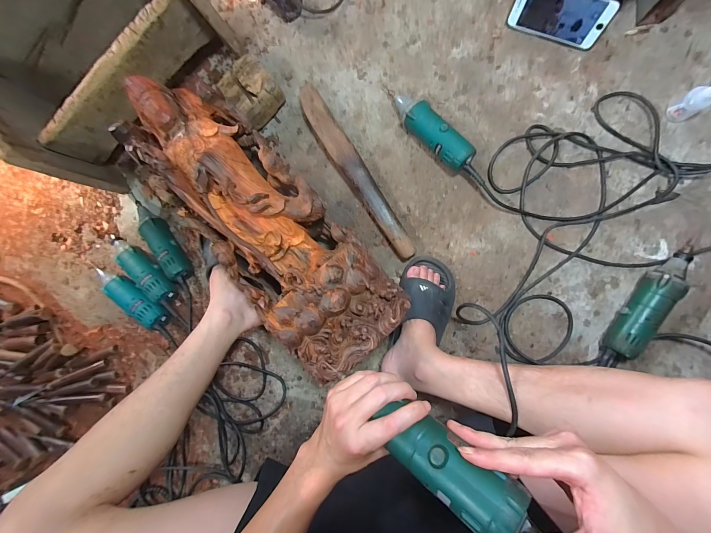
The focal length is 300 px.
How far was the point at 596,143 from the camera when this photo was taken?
1.817 ft

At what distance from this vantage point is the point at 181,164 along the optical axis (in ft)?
1.635

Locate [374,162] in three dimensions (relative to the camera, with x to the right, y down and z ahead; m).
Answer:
(0.038, -0.213, 0.617)

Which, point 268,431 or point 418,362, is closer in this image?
point 418,362

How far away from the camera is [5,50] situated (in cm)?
60.3

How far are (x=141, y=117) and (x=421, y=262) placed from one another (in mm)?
547

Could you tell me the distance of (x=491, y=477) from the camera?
0.793 ft

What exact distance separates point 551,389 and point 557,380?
17 mm

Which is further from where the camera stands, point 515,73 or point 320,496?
point 515,73

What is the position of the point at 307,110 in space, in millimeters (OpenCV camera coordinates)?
(-94, -307, 592)

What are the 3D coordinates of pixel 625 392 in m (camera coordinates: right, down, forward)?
(0.285, 0.133, 0.317)

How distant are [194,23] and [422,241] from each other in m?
0.609

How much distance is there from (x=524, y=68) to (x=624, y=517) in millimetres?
673

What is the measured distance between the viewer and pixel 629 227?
0.544 meters

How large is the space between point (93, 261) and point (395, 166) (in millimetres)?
742

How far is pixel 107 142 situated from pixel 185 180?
301 millimetres

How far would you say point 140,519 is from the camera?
0.380 m

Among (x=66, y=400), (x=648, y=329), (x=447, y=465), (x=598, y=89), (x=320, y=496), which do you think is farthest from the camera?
(x=66, y=400)

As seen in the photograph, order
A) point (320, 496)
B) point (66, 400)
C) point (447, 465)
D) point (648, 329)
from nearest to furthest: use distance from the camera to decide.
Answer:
point (447, 465) < point (320, 496) < point (648, 329) < point (66, 400)

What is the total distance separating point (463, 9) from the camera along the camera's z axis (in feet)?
1.948

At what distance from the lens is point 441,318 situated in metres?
0.547

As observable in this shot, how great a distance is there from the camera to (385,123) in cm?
61.4

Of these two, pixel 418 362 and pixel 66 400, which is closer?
pixel 418 362
